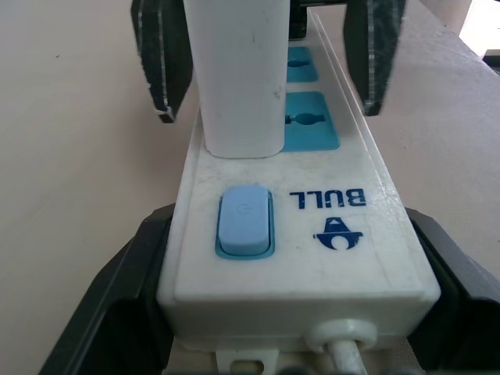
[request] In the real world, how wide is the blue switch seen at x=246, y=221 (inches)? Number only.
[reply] 0.5
